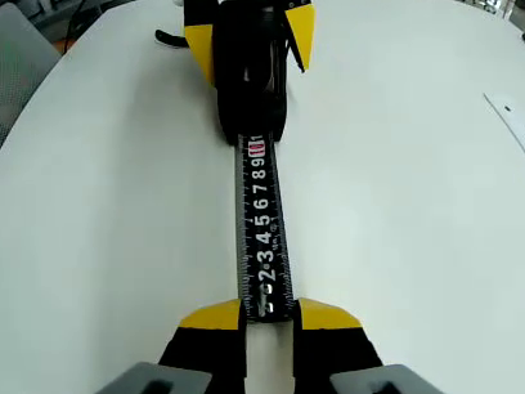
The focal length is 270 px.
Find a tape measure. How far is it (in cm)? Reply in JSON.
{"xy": [265, 287], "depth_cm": 11.8}
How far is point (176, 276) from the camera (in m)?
0.13
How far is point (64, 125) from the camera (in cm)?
21.2
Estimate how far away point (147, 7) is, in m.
0.41
